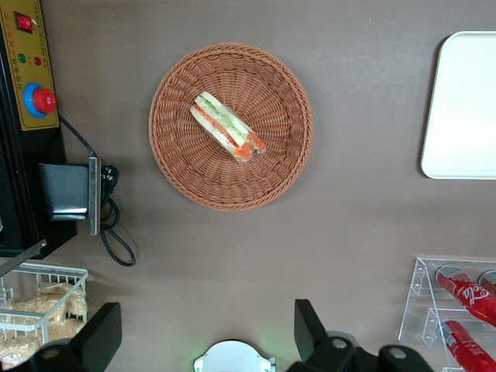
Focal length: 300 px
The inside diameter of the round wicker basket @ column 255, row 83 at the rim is 27.3 centimetres.
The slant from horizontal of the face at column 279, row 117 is 10 degrees.
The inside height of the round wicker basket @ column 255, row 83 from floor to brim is 4.8 centimetres.
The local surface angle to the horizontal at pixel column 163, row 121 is 43 degrees.
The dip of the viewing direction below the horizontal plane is 77 degrees.
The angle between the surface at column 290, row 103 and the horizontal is 55 degrees.
